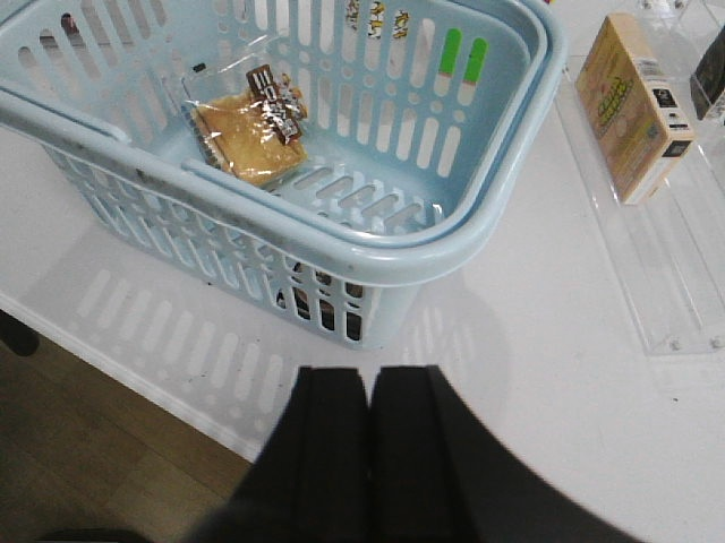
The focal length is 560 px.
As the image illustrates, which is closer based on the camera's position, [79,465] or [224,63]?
[224,63]

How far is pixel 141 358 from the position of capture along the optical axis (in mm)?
403

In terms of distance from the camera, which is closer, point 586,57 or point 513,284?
point 513,284

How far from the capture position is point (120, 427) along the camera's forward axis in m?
1.204

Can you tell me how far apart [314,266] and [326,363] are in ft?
0.553

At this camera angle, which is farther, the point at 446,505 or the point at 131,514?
the point at 131,514

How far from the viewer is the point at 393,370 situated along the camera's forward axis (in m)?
0.113

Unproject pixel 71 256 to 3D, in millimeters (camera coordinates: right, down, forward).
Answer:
(-227, -2, 444)

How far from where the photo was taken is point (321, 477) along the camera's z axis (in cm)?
8.0

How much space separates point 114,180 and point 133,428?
101.8cm

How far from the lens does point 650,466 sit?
381mm

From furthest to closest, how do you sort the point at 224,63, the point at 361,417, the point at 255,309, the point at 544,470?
the point at 224,63
the point at 255,309
the point at 544,470
the point at 361,417

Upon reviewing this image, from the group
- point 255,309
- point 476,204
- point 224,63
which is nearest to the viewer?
point 476,204

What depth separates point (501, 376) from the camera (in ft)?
1.346

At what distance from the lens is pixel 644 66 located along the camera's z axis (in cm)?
47.1

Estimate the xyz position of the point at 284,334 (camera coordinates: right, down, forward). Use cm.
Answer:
(-5.5, 5.7, 41.7)

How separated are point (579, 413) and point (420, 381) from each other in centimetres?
33.6

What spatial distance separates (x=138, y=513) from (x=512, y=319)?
0.991 meters

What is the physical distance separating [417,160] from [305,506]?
428 mm

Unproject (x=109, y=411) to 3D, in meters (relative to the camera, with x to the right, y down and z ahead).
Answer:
(-0.542, 0.332, 1.220)

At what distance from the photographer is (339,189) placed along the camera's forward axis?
48.9cm

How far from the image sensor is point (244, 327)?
1.374 feet
